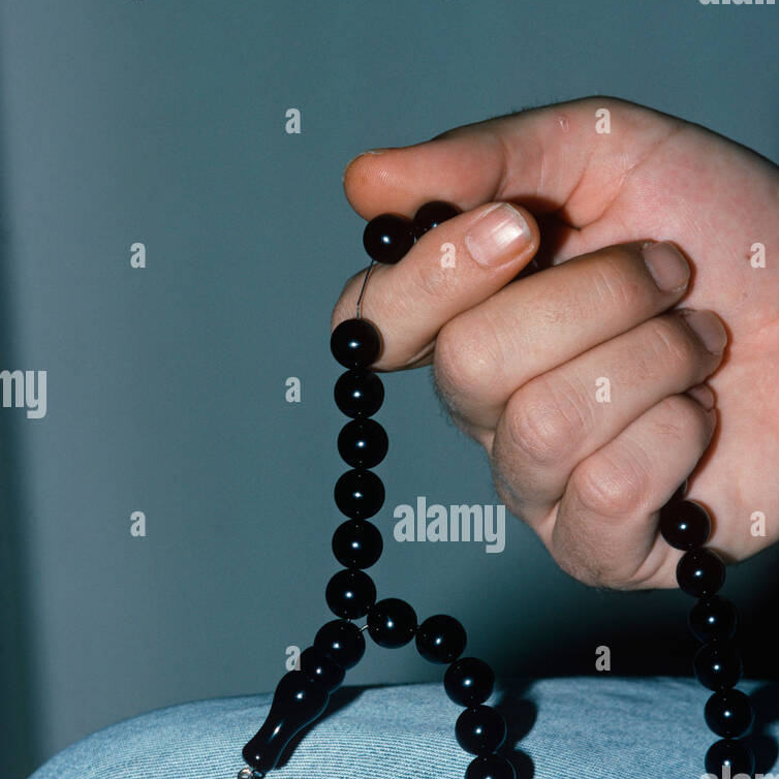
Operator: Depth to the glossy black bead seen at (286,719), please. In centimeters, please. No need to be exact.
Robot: approx. 31 cm
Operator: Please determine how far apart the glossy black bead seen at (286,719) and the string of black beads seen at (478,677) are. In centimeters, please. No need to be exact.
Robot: approx. 4 cm
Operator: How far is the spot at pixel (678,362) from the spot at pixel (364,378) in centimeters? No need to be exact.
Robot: approx. 7 cm
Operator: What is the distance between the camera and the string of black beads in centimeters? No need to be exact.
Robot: approx. 33 cm
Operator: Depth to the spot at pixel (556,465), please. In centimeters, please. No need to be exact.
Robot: approx. 34 cm
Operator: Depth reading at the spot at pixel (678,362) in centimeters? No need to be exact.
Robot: approx. 34 cm
